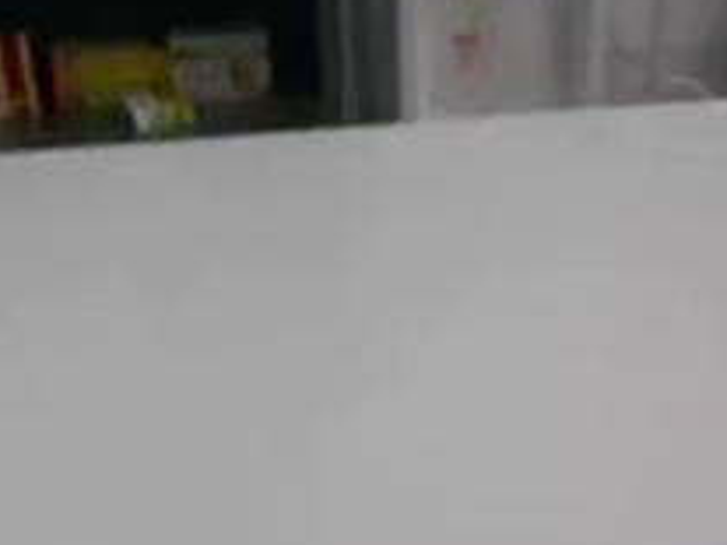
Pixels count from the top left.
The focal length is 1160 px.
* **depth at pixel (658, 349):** 0.41 meters
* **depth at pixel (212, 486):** 0.35 meters
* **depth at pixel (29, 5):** 1.81 meters
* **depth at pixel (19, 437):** 0.38 meters
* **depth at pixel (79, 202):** 0.56 meters
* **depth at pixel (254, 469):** 0.36 meters
